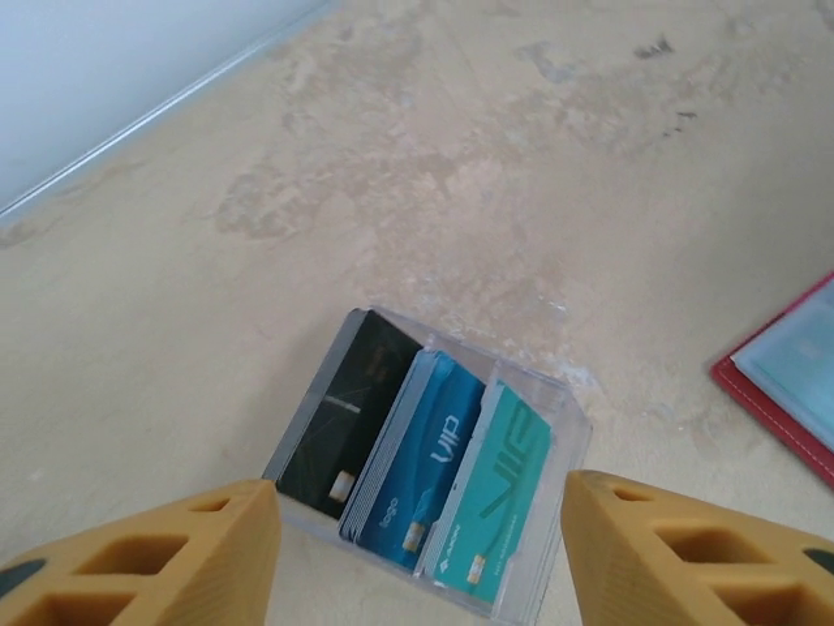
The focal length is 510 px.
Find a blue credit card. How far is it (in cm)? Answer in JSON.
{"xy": [415, 488], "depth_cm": 21.6}
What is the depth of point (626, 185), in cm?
33.6
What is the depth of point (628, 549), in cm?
6.7
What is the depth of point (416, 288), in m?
0.322
